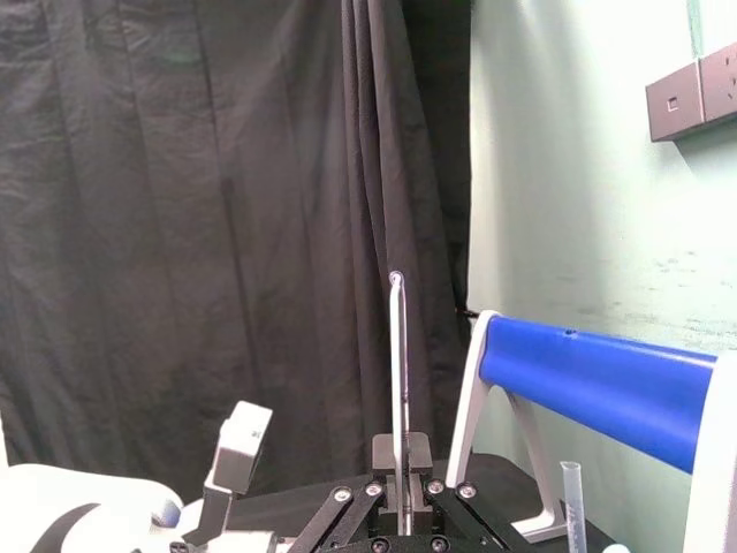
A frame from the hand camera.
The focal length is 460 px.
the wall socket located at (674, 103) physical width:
0.074 metres
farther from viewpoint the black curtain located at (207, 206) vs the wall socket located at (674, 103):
the black curtain
